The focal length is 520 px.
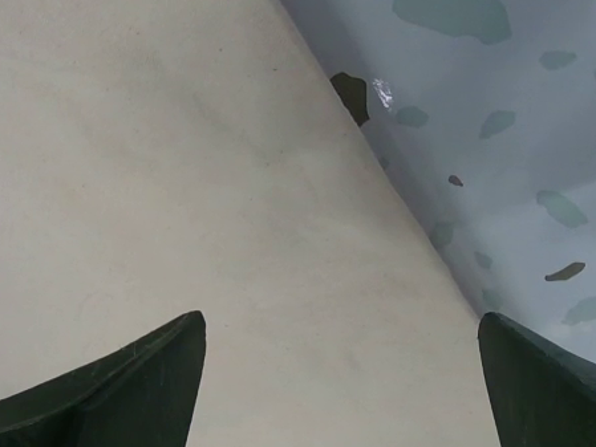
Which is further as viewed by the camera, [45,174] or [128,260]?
[128,260]

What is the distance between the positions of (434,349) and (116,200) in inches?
5.49

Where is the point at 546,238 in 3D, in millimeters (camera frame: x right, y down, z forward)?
(83, 5, 167)

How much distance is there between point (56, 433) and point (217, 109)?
11.2 cm

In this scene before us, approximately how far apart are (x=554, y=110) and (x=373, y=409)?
0.562ft

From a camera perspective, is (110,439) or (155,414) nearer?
(110,439)

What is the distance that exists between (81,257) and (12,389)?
164mm

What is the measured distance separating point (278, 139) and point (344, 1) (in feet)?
0.150

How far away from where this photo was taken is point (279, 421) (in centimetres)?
28.5

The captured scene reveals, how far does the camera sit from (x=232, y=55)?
0.152 meters

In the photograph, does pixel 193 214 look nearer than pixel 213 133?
No

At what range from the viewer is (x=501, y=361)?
0.397 feet

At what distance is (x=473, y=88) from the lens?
0.143 m

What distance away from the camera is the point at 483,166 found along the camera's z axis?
15.7cm

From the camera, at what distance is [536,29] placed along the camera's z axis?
12.9cm

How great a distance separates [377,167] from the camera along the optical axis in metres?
0.160

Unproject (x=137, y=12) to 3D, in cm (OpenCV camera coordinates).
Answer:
(-4.4, -5.8, 15.2)

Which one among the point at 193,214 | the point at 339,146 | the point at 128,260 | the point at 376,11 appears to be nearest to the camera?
the point at 376,11

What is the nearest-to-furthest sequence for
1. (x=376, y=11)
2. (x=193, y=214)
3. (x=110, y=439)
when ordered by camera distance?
(x=110, y=439) < (x=376, y=11) < (x=193, y=214)

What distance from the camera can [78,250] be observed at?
0.230m

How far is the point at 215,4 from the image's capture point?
143 millimetres

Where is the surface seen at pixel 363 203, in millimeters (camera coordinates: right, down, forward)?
(22, -6, 172)

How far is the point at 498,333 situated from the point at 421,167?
6.1 centimetres
